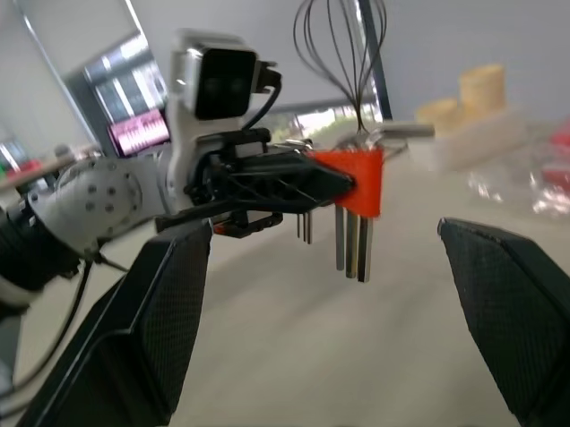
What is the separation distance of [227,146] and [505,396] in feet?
0.557

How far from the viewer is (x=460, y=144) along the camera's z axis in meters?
0.493

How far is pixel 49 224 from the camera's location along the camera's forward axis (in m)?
0.221

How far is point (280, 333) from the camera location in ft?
1.049

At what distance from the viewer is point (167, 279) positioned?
2.71 inches

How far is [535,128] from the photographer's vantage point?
0.527 m

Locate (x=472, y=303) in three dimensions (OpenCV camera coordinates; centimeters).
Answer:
(4.5, 2.2, 8.6)

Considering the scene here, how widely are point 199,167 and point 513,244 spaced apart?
16.8cm

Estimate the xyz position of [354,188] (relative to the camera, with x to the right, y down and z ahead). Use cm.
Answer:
(2.8, -1.0, 14.5)

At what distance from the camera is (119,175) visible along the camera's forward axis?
0.237 m

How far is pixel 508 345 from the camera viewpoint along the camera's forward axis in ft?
0.236

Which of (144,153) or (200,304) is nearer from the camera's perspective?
(200,304)

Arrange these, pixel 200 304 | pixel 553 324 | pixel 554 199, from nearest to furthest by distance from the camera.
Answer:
pixel 553 324
pixel 200 304
pixel 554 199

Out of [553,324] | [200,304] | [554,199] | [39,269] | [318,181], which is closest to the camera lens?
[553,324]

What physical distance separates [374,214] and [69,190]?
0.192 meters

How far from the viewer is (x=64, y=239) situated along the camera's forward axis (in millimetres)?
224

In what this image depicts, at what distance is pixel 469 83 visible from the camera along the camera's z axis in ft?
1.678

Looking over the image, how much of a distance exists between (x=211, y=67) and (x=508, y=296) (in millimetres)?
172

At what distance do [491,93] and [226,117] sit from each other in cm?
45.5

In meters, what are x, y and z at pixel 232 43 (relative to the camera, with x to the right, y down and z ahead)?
(-0.029, -0.095, 0.196)

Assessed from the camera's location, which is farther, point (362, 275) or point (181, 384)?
point (362, 275)

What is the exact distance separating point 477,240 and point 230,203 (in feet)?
0.417

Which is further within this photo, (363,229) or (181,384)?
(363,229)
